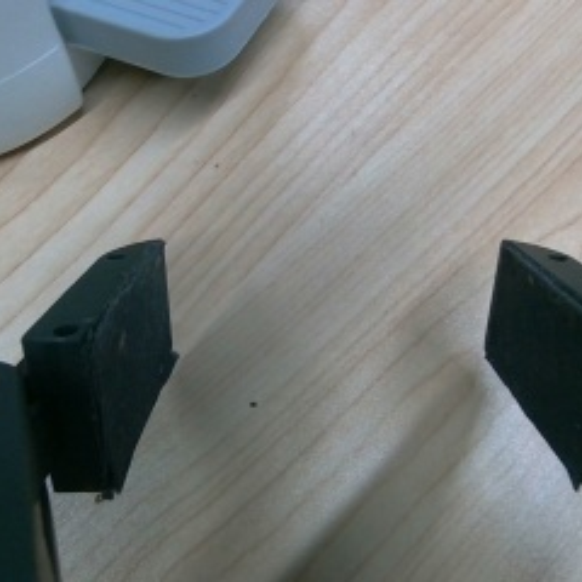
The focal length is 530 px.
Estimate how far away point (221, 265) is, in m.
0.118
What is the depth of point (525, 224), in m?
0.124
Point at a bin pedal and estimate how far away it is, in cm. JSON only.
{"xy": [161, 32], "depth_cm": 10.5}
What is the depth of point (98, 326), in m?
0.069
